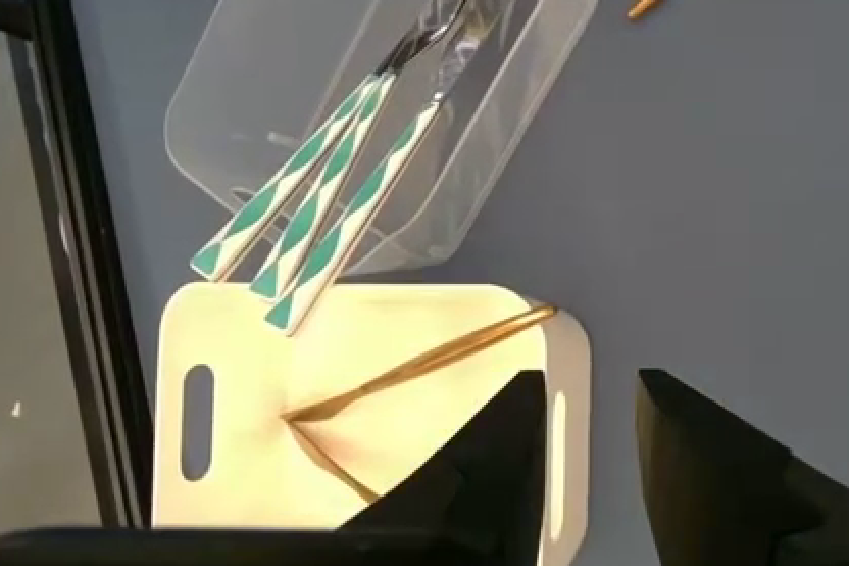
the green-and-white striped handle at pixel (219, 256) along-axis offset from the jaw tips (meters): 0.165
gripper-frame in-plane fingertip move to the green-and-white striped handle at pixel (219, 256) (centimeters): 13.8 to the left and 2.9 down
